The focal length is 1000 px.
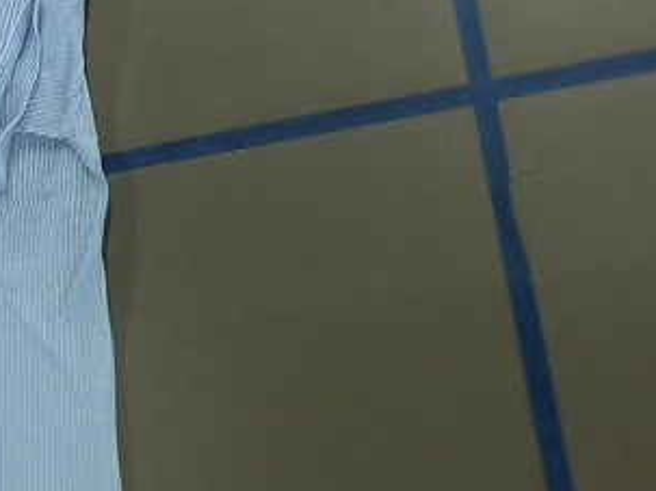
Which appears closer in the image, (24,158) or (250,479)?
(250,479)

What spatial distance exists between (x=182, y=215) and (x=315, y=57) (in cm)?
9.2

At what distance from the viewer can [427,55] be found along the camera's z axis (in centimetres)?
43.2

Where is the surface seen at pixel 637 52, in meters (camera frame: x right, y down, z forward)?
(0.127, -0.079, 0.415)

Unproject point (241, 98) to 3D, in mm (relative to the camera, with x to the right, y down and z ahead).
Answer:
(-39, -66, 445)

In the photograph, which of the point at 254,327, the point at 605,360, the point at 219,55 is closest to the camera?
the point at 605,360

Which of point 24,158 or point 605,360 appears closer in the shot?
point 605,360

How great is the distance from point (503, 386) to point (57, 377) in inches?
7.34

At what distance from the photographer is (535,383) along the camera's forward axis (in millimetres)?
396

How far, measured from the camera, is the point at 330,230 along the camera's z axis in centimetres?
42.4

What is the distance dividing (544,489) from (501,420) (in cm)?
2.8

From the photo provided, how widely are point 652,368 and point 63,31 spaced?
0.960 feet

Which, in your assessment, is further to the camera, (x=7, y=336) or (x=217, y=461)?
(x=7, y=336)

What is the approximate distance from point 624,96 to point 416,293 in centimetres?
11.6

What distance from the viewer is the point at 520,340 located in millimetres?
400

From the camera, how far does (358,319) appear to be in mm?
414

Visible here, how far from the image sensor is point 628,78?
0.41 m

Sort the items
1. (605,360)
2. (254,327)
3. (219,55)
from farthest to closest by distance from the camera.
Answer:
1. (219,55)
2. (254,327)
3. (605,360)

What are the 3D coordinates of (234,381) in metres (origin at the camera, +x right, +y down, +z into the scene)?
(-0.039, 0.056, 0.418)

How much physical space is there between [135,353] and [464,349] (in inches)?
5.42

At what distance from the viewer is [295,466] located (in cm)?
40.7

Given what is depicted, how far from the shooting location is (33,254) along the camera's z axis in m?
0.45

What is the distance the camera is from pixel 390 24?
0.44 m
